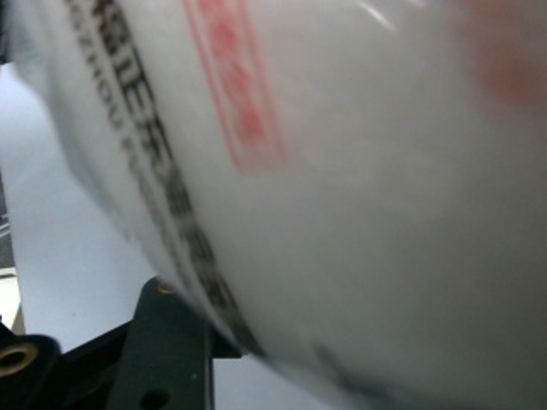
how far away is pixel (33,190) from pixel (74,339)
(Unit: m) Around 0.113 meters.
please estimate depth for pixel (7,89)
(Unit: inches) Around 12.6 inches.
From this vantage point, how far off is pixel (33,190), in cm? Around 23.8 centimeters.
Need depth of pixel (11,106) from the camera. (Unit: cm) Around 29.9 centimeters.
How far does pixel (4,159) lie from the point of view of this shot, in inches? Around 10.3 inches.
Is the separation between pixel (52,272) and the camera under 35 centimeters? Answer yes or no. Yes.
